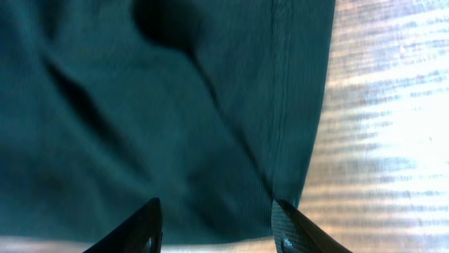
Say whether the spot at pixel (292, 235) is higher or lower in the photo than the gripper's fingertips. lower
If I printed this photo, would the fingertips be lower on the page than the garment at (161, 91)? yes
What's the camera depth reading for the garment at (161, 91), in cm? about 9.0 centimeters
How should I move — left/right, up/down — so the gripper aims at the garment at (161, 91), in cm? left by 2.4 centimeters; up by 4.6 centimeters
